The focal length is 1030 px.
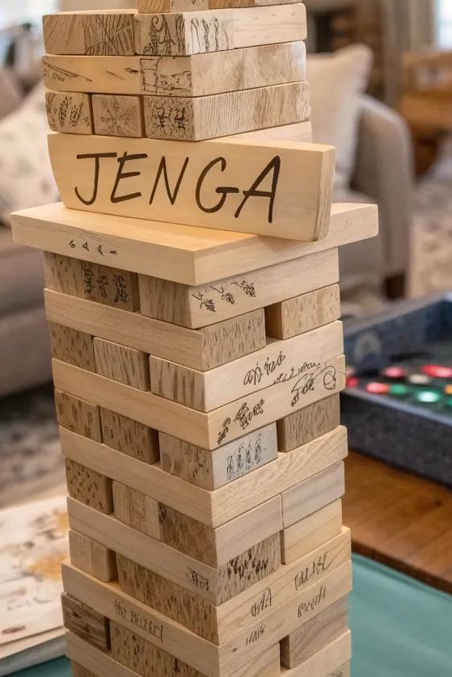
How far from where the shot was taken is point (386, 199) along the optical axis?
10.7 feet

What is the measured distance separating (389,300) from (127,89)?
2.70m

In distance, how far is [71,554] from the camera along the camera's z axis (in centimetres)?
95

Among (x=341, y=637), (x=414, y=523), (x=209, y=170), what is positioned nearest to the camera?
(x=209, y=170)

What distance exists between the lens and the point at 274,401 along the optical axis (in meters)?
0.82

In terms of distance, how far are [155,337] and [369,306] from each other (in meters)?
2.70

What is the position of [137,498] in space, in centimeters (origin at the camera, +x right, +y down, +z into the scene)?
(-7, 13, 86)

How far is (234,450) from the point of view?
2.61ft

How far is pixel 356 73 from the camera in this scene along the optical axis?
124 inches

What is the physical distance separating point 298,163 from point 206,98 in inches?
3.7

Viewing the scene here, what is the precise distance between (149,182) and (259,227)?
0.37 feet

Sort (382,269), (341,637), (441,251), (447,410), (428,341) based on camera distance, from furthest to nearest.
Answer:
(441,251) → (382,269) → (428,341) → (447,410) → (341,637)

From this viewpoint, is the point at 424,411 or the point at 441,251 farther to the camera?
the point at 441,251

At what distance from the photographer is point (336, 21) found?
21.1 ft

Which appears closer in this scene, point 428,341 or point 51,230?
point 51,230

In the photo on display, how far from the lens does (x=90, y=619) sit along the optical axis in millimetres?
940

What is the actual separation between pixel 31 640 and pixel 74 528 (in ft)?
0.75

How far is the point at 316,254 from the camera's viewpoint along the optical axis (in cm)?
82

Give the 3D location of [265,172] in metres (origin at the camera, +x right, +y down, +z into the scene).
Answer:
(0.03, -0.12, 0.75)

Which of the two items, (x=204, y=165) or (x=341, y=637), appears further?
(x=341, y=637)

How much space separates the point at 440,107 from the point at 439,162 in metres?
0.90

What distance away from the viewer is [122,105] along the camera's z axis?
82 cm

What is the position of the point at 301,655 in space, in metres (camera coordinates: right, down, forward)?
(0.06, 0.27, 0.90)
